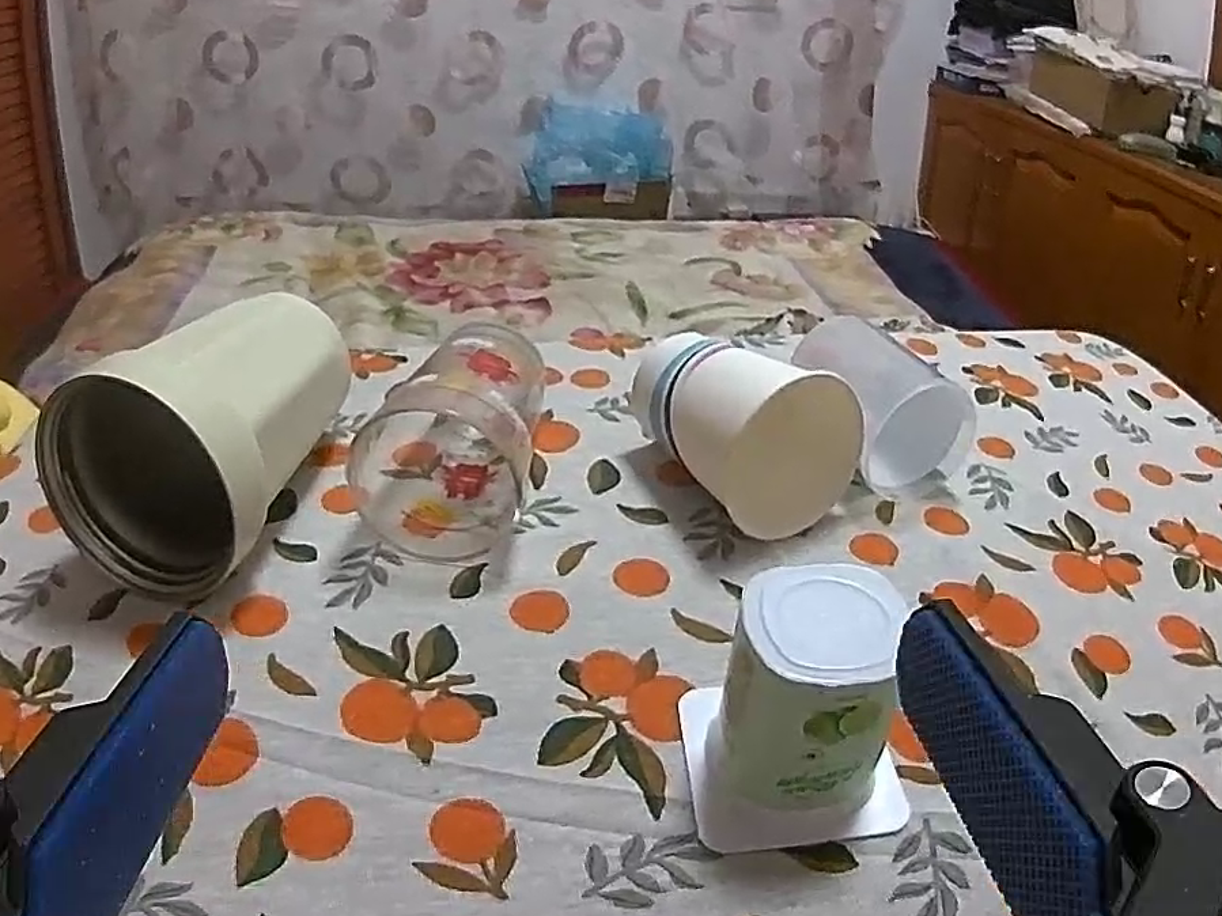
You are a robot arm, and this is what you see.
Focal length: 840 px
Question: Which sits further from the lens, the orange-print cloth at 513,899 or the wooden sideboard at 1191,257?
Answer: wooden sideboard

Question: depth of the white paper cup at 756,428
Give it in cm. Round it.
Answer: 30

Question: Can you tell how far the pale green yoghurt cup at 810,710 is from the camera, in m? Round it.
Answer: 0.19

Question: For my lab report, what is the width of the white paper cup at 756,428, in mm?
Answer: 62

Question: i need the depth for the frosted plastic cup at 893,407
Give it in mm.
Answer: 328

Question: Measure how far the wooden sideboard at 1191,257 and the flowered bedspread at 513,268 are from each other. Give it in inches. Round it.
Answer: 51

